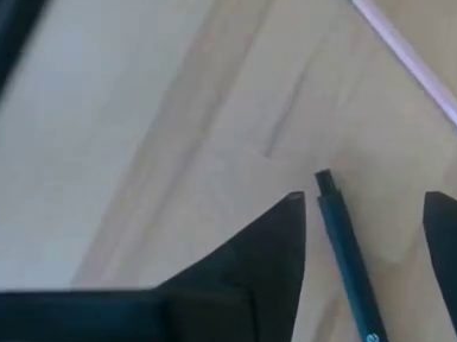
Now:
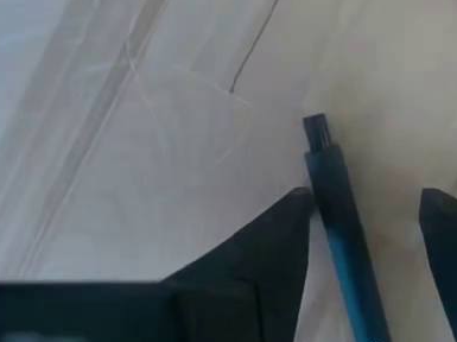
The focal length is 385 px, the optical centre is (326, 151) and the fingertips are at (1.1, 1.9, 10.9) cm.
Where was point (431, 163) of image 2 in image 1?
[408, 199]
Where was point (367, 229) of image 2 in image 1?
[363, 251]
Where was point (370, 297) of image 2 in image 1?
[368, 299]
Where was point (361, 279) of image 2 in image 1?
[361, 285]
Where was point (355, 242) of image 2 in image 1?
[354, 260]
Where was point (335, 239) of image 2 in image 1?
[341, 259]
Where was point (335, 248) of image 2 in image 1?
[342, 267]
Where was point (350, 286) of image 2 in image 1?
[354, 294]
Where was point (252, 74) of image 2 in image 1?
[282, 144]
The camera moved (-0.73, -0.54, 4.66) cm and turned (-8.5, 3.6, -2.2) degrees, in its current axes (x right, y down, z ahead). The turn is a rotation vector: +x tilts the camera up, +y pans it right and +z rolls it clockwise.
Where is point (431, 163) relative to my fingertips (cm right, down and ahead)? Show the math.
Same point in image 1: (408, 199)
Lens distortion: small
With the camera's turn undone = (408, 199) rotated by (8.5, -3.6, 2.2) degrees = (382, 144)
Disparity in x = 382 − 431 = -49 px
Pixels from centre = 382 − 326 = 56 px
Depth = (focal length × move right − pixels from centre × move ahead) / disparity = (385 × (-0.73) − 56 × 4.66) / (-49) = (-281.05 − 260.96) / (-49) = -542.01 / (-49) = 11.1 cm
Right of the camera = (x − centre x) × depth / focal length = (431 − 326) × 11.1 / 385 = 3.0 cm
Down from the camera = (y − centre y) × depth / focal length = (163 − 151) × 11.1 / 385 = 0.3 cm
Offset = (right, down, depth) − fingertips = (3.0, 0.3, 11.1) − (1.1, 1.9, 10.9) = (1.9, -1.6, 0.2) cm
Between the fingers? maybe
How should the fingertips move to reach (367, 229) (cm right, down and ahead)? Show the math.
Same point in image 1: (363, 251)
Lens distortion: small
With the camera's turn undone = (363, 251) rotated by (8.5, -3.6, 2.2) degrees = (335, 192)
Disparity in y = 192 − 229 = -37 px
Pixels from centre = 192 − 151 = 41 px
Depth = (focal length × move down − pixels from centre × move ahead) / disparity = (385 × (-0.54) − 41 × 4.66) / (-37) = (-207.9 − 191.06) / (-37) = -398.96 / (-37) = 10.8 cm
Right of the camera = (x − centre x) × depth / focal length = (367 − 326) × 10.8 / 385 = 1.2 cm
Down from the camera = (y − centre y) × depth / focal length = (229 − 151) × 10.8 / 385 = 2.2 cm
Offset = (right, down, depth) − fingertips = (1.2, 2.2, 10.8) − (1.1, 1.9, 10.9) = (0.1, 0.3, -0.1) cm
Between the fingers? yes
